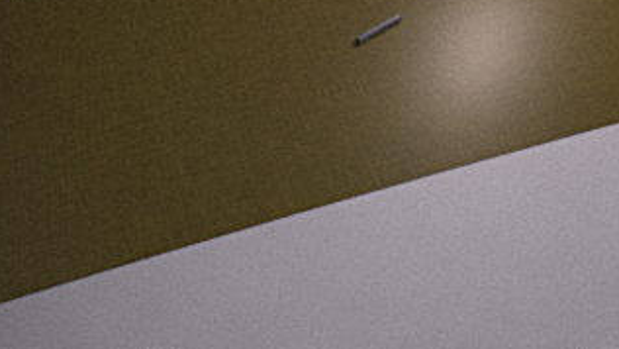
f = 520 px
does the spot at (x=373, y=304) exceed 30 cm in distance from the camera
(Y/N)
N.
camera to the spot at (x=288, y=330) distance pls
Around 21.6 cm.
Does the camera see the spot at (x=422, y=48) from a shorter distance than the spot at (x=541, y=281)? (Y/N)
N.
Looking at this photo, what's the depth of the spot at (x=100, y=310)?
Around 21.3 cm.
If I'm looking through this camera, how far away is the spot at (x=120, y=330)?
Around 20.9 cm.
If I drew a straight line from the spot at (x=120, y=330) to the spot at (x=100, y=310), how long would it be?
Around 1.3 cm.
